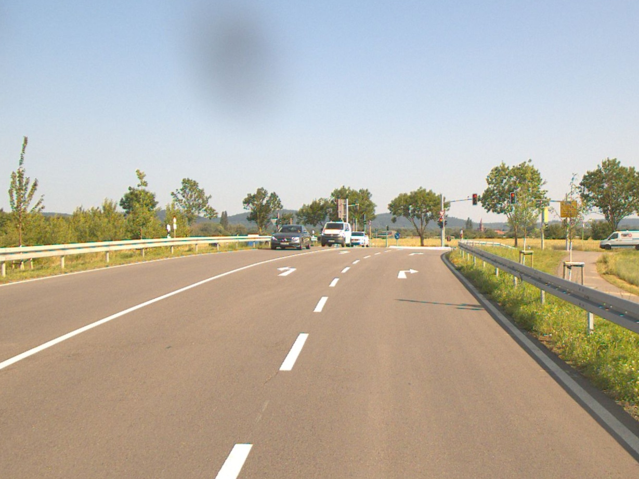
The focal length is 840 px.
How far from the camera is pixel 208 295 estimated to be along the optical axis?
17.7 m

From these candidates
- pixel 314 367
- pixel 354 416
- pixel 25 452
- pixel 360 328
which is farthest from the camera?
pixel 360 328

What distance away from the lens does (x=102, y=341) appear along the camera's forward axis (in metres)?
11.0

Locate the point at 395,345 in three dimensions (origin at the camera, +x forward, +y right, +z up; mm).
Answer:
(10791, 976, -1302)

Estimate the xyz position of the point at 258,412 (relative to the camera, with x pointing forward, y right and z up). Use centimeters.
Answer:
(690, -49, -134)

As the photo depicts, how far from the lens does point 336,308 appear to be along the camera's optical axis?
15.3m

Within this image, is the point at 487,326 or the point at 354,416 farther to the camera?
the point at 487,326

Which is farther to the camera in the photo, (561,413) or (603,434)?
(561,413)

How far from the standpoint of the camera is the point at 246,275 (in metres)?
24.4

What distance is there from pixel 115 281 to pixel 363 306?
8.36 metres

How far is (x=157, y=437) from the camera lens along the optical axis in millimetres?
6187

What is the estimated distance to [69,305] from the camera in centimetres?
1528

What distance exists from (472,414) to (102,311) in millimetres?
9169

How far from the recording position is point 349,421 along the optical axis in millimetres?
6662

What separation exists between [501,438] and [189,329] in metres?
7.16

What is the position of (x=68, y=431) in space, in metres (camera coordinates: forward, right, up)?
(6.20, -1.79, -1.31)

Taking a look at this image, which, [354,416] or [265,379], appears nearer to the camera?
[354,416]

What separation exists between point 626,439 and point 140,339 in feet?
22.8

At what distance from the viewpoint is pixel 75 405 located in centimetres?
722

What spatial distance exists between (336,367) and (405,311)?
6.02m

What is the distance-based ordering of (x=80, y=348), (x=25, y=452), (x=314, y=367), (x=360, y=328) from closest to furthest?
(x=25, y=452) < (x=314, y=367) < (x=80, y=348) < (x=360, y=328)

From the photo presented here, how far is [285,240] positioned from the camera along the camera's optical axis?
50285mm

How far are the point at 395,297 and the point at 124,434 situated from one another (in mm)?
12146
